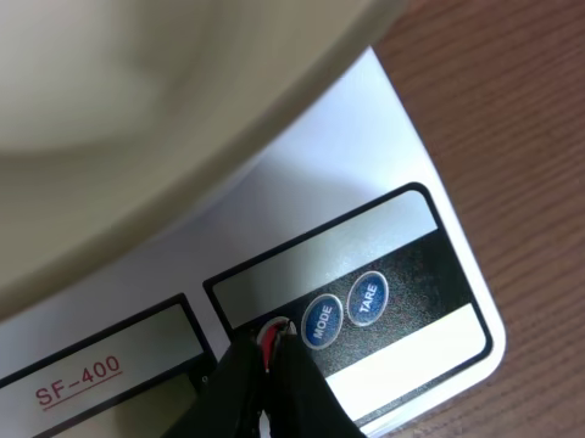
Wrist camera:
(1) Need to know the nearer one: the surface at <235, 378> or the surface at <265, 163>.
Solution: the surface at <235, 378>
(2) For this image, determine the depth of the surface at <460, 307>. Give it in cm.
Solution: 11.5 centimetres
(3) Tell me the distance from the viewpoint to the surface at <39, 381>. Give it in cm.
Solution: 9.8 centimetres
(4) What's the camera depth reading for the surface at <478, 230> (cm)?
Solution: 13.7 centimetres
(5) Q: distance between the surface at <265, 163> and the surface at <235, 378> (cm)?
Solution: 5.9 centimetres
